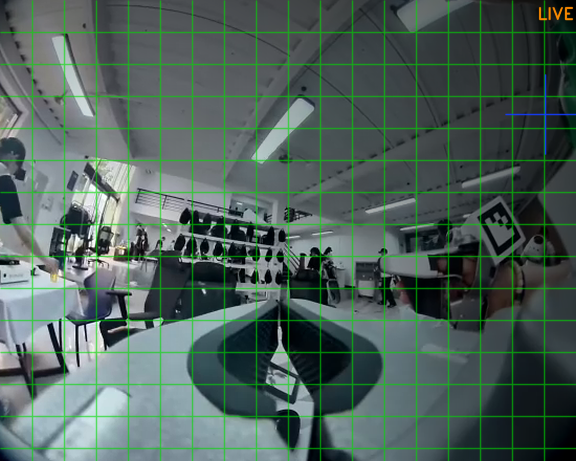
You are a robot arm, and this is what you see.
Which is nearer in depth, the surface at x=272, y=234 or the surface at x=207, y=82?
the surface at x=207, y=82
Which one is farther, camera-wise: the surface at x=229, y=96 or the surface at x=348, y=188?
the surface at x=348, y=188
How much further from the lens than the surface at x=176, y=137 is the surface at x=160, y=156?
44 cm
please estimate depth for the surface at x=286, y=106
158 cm
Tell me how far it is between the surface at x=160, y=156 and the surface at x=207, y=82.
212 cm
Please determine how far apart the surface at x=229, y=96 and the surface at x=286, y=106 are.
68 cm
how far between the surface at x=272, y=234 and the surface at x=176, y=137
248 cm
